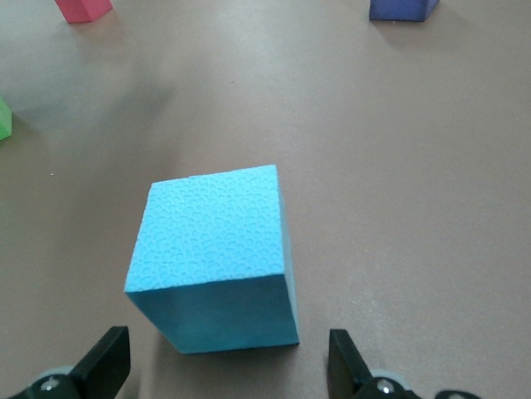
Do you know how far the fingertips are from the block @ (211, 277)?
I estimate 2.1 inches.
